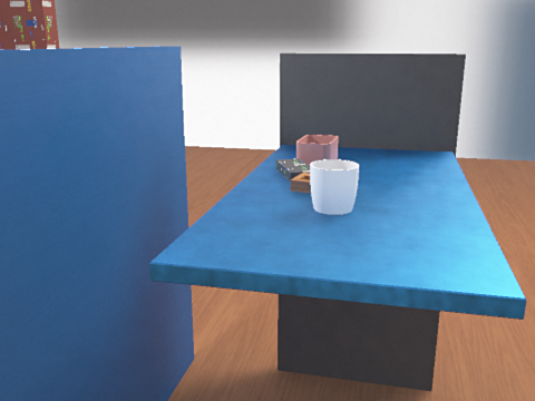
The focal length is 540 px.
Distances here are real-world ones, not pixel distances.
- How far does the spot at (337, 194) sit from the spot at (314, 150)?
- 39 cm
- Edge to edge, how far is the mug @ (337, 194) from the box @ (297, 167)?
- 14 cm
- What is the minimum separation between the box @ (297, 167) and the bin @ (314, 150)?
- 1 cm
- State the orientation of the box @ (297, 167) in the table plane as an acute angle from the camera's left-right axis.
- 77°
